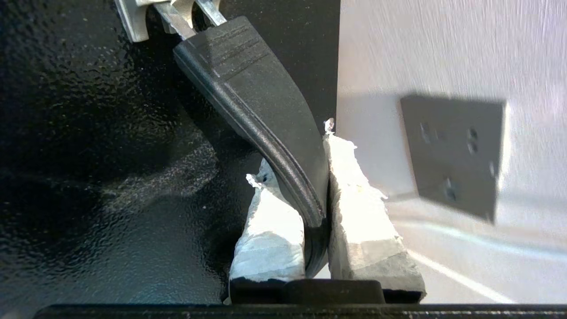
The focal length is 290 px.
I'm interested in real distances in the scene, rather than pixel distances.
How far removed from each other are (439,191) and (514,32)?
0.212 m

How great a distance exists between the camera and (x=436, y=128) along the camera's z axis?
28.9 centimetres

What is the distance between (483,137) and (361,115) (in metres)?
0.128

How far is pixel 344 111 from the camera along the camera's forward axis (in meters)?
0.359

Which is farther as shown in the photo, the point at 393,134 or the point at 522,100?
the point at 393,134

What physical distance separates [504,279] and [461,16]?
0.384m

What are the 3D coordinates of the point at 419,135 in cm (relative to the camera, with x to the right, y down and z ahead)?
(14.6, -2.7, 31.0)

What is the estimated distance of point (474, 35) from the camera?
206 mm

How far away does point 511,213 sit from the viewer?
0.307 meters

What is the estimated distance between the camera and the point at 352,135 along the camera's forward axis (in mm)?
384

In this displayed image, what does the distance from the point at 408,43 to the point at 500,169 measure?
15.5 centimetres

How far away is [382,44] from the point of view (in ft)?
0.848

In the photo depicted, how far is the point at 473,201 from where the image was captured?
333 millimetres

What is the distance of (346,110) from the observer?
356 millimetres

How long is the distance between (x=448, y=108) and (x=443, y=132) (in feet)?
0.102

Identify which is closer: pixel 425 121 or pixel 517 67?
pixel 517 67

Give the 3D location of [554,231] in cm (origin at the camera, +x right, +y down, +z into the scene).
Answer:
(27.7, 7.2, 29.0)

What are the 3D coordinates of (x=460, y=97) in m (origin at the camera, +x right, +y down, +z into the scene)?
(0.154, -0.056, 0.249)

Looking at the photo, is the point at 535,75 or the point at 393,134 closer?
the point at 535,75

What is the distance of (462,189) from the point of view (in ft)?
1.081

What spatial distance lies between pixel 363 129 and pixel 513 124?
154 mm
